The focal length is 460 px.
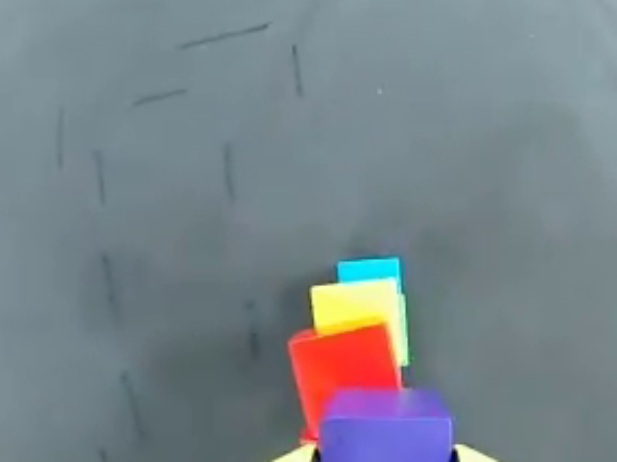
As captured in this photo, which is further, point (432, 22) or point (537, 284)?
point (432, 22)

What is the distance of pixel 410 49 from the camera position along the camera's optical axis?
0.263 metres

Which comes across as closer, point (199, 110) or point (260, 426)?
point (260, 426)

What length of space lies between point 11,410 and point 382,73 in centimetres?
32.9

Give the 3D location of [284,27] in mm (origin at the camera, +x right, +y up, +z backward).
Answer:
(-19, 129, -272)

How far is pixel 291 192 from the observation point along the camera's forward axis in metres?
0.256

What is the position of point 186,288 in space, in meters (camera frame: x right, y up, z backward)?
(-0.070, -0.031, -0.254)

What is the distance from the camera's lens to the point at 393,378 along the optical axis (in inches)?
4.92

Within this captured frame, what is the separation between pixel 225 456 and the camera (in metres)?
0.239

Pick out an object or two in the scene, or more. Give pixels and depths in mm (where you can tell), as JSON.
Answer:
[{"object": "yellow cube", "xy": [358, 317]}, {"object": "red cube", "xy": [345, 373], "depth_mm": 127}, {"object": "purple cube", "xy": [384, 460], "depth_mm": 86}]

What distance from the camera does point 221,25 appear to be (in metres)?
0.276

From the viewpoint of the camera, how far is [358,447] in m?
0.089

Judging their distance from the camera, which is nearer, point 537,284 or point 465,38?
point 537,284

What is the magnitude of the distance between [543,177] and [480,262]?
6.7 centimetres

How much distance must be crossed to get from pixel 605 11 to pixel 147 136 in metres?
0.328

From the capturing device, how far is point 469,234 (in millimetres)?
246

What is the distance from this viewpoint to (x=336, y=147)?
0.846ft

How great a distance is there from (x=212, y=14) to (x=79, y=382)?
24.7 centimetres
